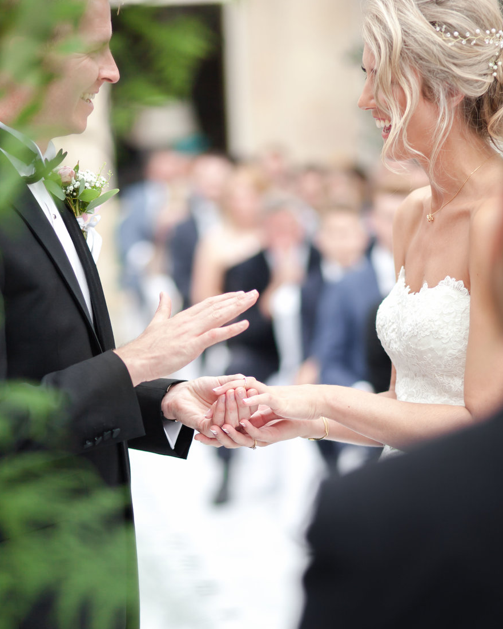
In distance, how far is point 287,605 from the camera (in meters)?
3.85

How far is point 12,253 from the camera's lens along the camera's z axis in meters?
1.46

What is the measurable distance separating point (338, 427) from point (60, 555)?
1.64 m

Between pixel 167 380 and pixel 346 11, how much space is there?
1093 centimetres

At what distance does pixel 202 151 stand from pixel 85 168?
9.04 meters

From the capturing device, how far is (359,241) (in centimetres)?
528

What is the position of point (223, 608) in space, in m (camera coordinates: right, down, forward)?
(-0.14, 1.46, 3.75)

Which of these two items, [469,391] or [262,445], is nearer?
[469,391]

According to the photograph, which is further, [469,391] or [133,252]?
[133,252]

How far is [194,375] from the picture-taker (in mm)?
7102

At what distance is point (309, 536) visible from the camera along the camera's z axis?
0.77 meters

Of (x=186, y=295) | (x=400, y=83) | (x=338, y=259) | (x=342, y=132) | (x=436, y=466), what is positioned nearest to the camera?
(x=436, y=466)

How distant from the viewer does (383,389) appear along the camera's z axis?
355 cm

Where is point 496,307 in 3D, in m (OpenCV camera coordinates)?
(0.25, -0.01, 0.76)

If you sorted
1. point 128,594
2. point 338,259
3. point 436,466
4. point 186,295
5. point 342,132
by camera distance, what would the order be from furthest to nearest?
point 342,132 → point 186,295 → point 338,259 → point 128,594 → point 436,466

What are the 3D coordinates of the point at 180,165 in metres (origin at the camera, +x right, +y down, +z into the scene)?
(-0.81, -1.70, 8.64)

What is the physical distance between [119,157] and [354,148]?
39.0ft

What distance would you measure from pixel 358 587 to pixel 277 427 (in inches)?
54.6

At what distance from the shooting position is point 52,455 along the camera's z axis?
3.79ft

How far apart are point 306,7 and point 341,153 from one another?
393 centimetres

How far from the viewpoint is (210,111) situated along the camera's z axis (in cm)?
1230

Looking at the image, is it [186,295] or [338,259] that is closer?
[338,259]

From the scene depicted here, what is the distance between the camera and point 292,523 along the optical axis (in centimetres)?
495
